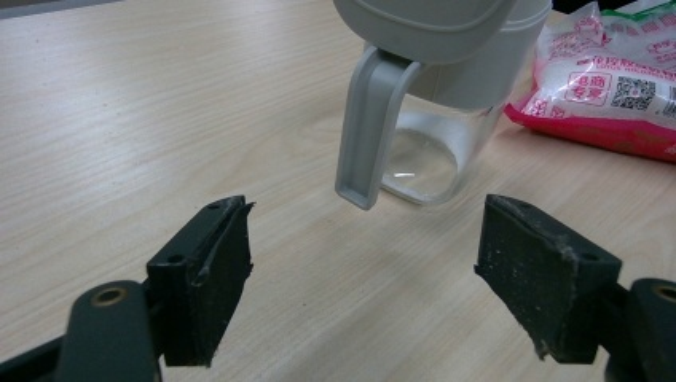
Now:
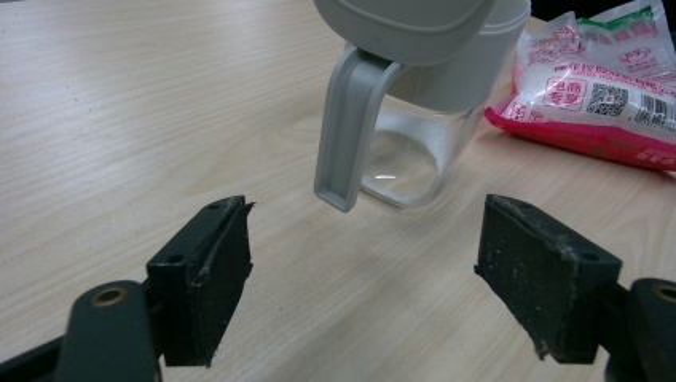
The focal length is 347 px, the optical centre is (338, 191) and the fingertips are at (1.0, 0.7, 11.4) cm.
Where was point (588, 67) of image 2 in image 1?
[613, 60]
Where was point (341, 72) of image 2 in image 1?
[362, 72]
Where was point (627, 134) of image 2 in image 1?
[655, 128]
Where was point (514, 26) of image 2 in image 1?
[535, 21]
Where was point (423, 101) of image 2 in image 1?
[443, 99]
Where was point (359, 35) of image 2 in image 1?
[379, 36]
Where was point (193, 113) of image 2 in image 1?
[216, 116]
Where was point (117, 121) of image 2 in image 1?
[143, 125]
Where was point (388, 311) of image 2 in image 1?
[410, 307]
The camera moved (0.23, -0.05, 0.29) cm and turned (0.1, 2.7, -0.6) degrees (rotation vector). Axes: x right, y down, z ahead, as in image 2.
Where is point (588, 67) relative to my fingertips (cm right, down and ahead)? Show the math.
Match in image 1: (613, 60)
Lens distortion: small
With the camera's turn undone = (613, 60) rotated by (-0.1, -2.7, 0.6) degrees = (588, 68)
Parallax in y = 68 - 67 = 1 px, too small to triangulate
Depth by eye: about 24.5 cm
Right of the camera: about 17.9 cm
Down from the camera: about -8.9 cm
From the fingertips = (right, down, depth) - fingertips = (17.9, -8.9, 24.5) - (1.0, 0.7, 11.4) = (16.9, -9.6, 13.1) cm
Between the fingers? no
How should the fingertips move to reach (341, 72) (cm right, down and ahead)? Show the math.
Match in image 1: (362, 72)
Lens distortion: small
With the camera's turn undone = (362, 72) rotated by (-0.1, -2.7, 0.6) degrees = (347, 73)
Parallax in x = 347 - 341 = 6 px, too small to triangulate
Depth by eye: about 13.1 cm
Right of the camera = (x - centre x) * depth / focal length = (341 - 338) * 13.1 / 347 = 0.1 cm
Down from the camera = (y - centre y) * depth / focal length = (72 - 191) * 13.1 / 347 = -4.5 cm
From the fingertips = (right, down, depth) - fingertips = (0.1, -4.5, 13.1) - (1.0, 0.7, 11.4) = (-0.9, -5.2, 1.7) cm
Between the fingers? no
